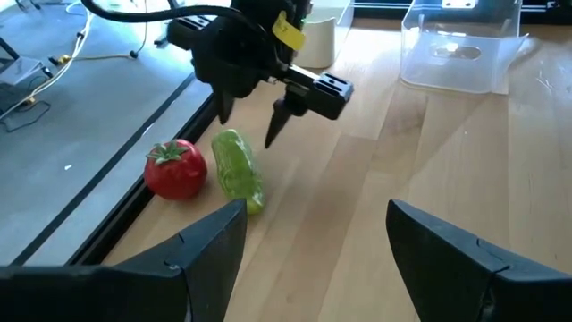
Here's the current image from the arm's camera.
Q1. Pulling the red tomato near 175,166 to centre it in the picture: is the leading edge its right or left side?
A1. right

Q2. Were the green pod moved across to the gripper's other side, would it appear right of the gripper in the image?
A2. yes

